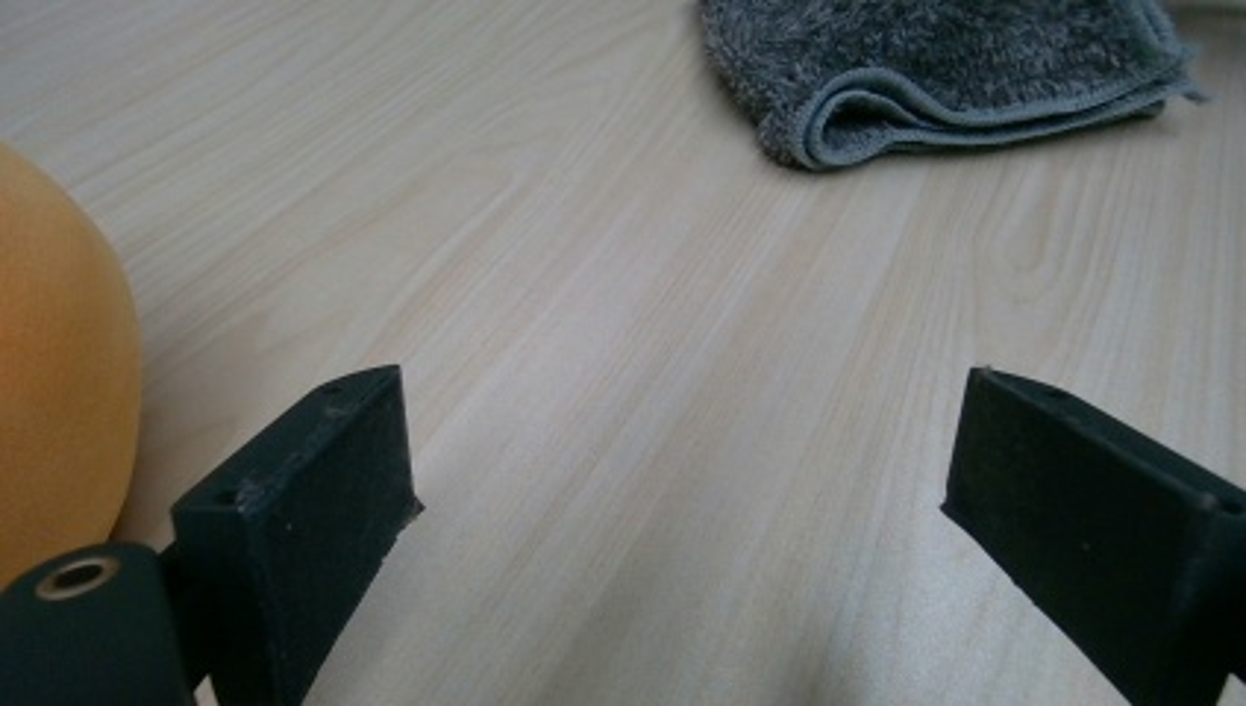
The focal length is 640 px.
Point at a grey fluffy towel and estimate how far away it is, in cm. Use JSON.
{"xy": [862, 77], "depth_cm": 19.9}
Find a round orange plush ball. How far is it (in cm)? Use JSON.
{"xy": [71, 360], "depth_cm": 11.3}
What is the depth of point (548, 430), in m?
0.16
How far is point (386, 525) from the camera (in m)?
0.09
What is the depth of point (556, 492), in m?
0.15
